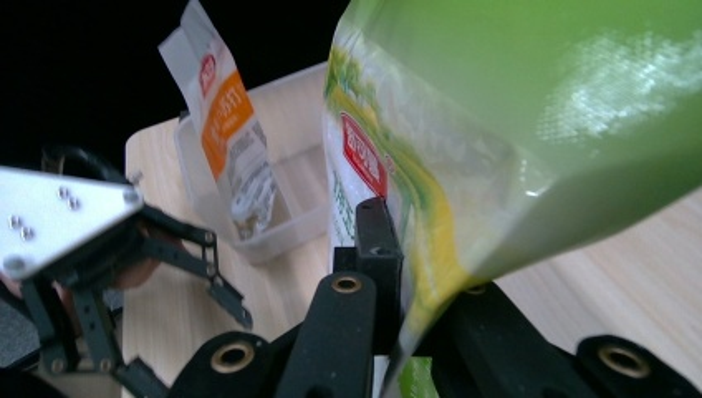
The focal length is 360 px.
Input: Estimate how far the spot at (293, 140) lies from the spot at (466, 310) in the physical scene. (in cm)
Output: about 38.4 centimeters
Input: what is distance of the spot at (466, 310) to the camera
(in cm)
Output: about 6.4 centimeters
Input: So how far is the spot at (288, 204) from the spot at (495, 110) (cm)?
Output: about 33.8 centimeters
Input: depth from camera for the spot at (288, 204)
(in cm)
Output: about 39.1 centimeters
